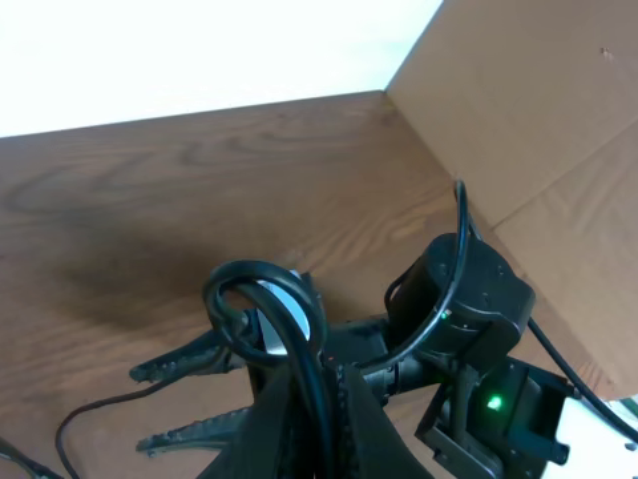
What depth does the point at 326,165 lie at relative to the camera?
2.656 feet

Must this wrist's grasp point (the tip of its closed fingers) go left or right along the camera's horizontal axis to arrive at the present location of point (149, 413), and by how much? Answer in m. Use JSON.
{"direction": "left", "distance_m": 0.186}

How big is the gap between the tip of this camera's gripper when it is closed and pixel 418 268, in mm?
168

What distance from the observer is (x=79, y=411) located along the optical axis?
44.7 centimetres

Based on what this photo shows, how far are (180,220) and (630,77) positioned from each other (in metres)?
0.72

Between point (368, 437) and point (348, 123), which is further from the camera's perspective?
point (348, 123)

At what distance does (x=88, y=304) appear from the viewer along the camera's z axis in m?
0.51

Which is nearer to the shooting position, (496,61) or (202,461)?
(202,461)

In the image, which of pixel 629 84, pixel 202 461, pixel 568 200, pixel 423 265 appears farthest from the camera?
pixel 568 200

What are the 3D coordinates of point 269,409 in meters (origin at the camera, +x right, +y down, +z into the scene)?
(-0.008, 0.029, 0.073)

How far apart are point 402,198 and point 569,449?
0.64m

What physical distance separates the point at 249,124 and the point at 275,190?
15.1 cm

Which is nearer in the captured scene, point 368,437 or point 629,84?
point 368,437

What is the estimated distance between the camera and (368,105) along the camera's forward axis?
97.6cm

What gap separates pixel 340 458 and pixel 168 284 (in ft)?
1.73

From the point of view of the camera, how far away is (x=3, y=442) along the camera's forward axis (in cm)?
41.0

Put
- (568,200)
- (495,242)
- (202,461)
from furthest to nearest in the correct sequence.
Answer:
(495,242) → (568,200) → (202,461)

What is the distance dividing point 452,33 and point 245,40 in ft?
1.46

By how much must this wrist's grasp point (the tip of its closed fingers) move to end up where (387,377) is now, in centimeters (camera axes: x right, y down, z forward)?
(4.4, 5.3, 17.8)

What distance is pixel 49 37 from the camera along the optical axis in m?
0.50

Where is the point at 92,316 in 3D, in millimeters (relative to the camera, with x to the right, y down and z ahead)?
(-265, 89, 503)

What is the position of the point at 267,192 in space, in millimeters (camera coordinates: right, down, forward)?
(-85, -78, 715)

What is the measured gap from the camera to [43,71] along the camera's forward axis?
1.736 feet

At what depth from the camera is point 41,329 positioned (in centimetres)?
47.4

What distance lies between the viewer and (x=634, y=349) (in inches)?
30.50

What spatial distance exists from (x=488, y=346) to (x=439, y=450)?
8.1cm

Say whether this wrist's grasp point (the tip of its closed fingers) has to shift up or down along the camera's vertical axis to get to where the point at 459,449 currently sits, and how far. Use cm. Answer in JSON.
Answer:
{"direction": "down", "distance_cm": 9.3}
